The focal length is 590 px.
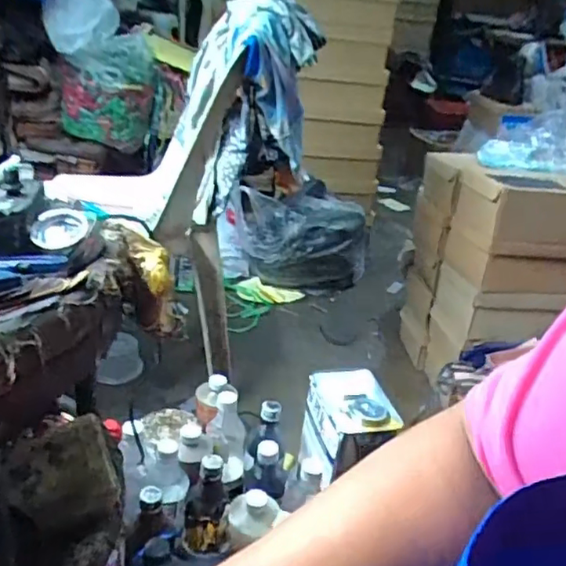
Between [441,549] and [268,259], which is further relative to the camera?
[268,259]

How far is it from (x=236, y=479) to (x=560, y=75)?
1950 mm

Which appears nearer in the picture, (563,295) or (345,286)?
(563,295)

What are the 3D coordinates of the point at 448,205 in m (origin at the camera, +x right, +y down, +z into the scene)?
(0.366, -0.170, 1.296)

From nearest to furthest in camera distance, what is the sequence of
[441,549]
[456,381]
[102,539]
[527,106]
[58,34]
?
[441,549] → [102,539] → [456,381] → [58,34] → [527,106]

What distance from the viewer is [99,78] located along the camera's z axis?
1671 millimetres

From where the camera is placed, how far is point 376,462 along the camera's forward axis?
0.332 metres

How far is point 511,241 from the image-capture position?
43.10 inches

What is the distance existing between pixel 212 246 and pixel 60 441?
53.9 centimetres

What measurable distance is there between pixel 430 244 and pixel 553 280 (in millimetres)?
299

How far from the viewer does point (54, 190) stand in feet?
3.898

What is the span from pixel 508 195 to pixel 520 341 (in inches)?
12.28

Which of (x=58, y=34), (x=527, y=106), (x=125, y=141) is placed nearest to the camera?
(x=58, y=34)

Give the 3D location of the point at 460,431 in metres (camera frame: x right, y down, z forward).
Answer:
(0.095, 0.079, 0.313)

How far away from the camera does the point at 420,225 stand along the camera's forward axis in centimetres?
134.7

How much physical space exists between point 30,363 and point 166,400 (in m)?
0.883

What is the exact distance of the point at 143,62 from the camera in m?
1.681

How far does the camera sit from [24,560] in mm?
494

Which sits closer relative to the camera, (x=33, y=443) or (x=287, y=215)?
(x=33, y=443)

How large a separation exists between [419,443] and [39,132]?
1.708 metres

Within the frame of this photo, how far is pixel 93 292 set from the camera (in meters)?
0.465

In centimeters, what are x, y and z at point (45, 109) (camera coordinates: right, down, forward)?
(-69.7, -50.9, 172.2)

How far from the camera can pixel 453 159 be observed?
1.287 metres
